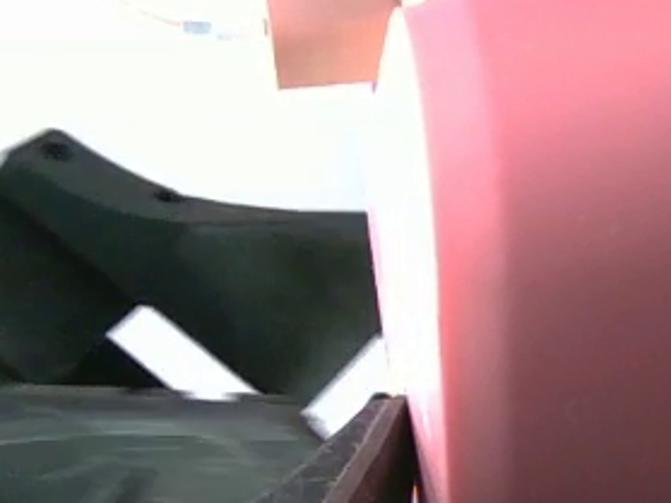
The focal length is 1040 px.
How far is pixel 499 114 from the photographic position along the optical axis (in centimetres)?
7.1

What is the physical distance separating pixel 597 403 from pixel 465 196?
0.80 inches

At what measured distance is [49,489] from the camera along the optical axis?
209 mm

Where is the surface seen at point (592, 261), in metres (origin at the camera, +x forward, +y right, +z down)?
(0.071, 0.018, 0.001)

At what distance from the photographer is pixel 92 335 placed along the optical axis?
0.279 metres

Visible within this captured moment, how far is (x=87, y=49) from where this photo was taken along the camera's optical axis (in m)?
0.727

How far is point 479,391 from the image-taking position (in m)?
0.077

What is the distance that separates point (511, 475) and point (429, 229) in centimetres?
2.2

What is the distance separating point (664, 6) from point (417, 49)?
0.061ft

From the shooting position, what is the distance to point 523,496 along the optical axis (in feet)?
0.274

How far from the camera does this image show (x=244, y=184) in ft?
2.514

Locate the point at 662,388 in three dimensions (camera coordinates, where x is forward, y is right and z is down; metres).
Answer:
(0.077, 0.025, 0.011)

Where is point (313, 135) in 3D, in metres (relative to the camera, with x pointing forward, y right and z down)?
(0.758, -0.011, -0.080)

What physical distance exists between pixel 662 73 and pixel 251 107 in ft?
2.252

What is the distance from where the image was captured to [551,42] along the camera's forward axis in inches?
2.91

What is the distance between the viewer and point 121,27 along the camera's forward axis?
2.376 feet
